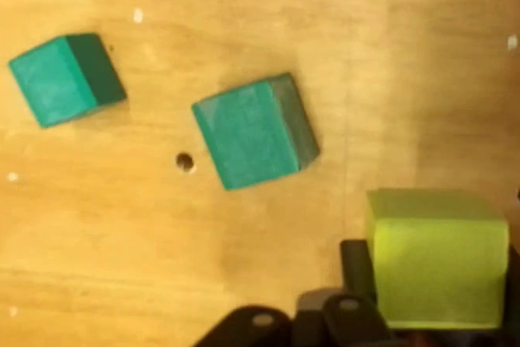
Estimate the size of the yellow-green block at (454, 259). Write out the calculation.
Physical span ≈ 3.6 cm
Edges: (371, 258), (508, 261)
Span in the image = sqrt((508 - 371)^2 + (261 - 258)^2) = 137 px
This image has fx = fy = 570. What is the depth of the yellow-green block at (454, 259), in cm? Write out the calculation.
Depth = focal length * physical span / span in the image = 570 * 3.6 / 137 = 15.0 cm
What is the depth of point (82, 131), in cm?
28.5
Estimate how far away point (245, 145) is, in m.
0.236
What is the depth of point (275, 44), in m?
0.246
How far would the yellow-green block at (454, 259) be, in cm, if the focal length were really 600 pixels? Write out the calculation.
Depth = focal length * physical span / span in the image = 600 * 3.6 / 137 = 15.8 cm
